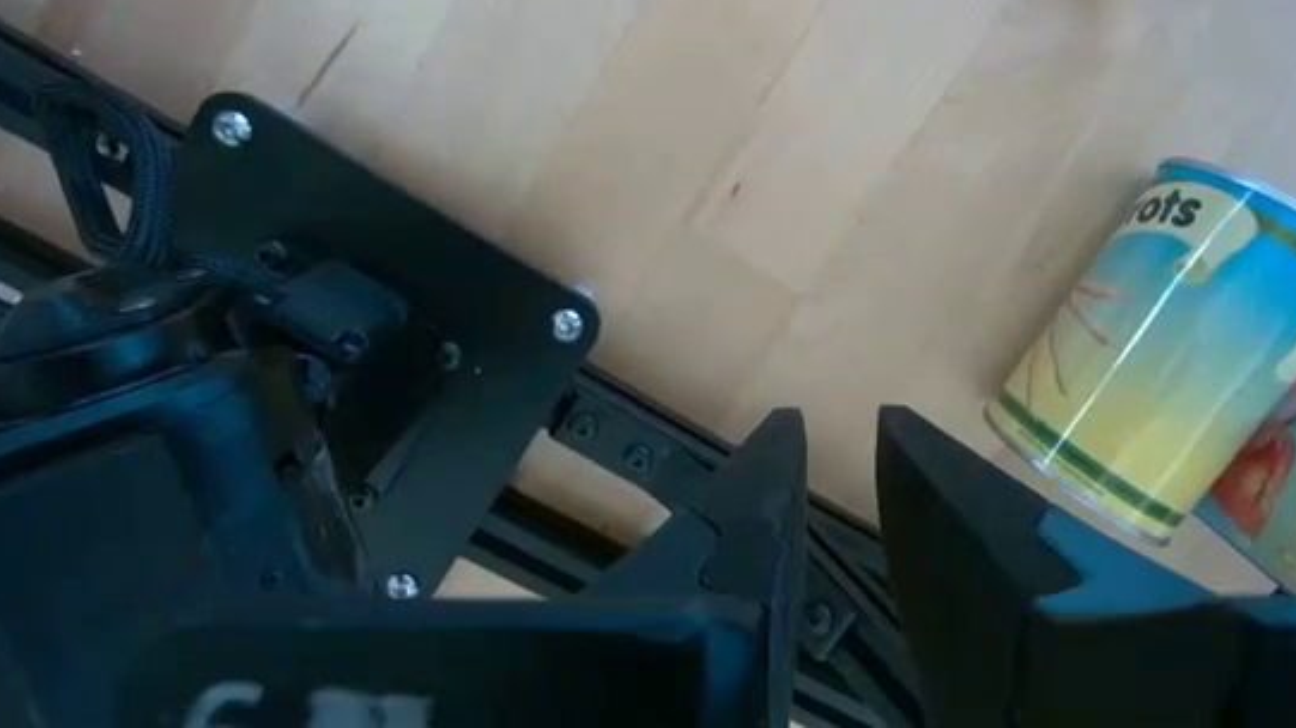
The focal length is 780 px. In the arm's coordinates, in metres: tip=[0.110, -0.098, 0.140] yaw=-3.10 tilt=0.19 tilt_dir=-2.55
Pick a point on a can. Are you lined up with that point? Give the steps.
Can: pixel (1213, 298)
Where the gripper would land: (715, 250)
Offset right in the picture: about 0.128 m
Offset up in the picture: about -0.005 m
Picture right, in the arm's axes = (cos(yaw), sin(yaw)) = (cos(-3.10), sin(-3.10)) = (-0.999, -0.042)
Picture up, in the arm's axes = (-sin(yaw), cos(yaw)) = (0.042, -0.999)
Move = offset right * picture right + offset up * picture up = 0.128 * (-0.999, -0.042) + (-0.005) * (0.042, -0.999) = (-0.128, 0.000) m
Goal = tip + move = (0.110, -0.098) + (-0.128, 0.000) = (-0.018, -0.098) m
Length of the move = sqrt((-0.128)^2 + 0.000^2) = 0.128 m
Lined up (within 0.02 m)? 0.128 >= 0.02, so no
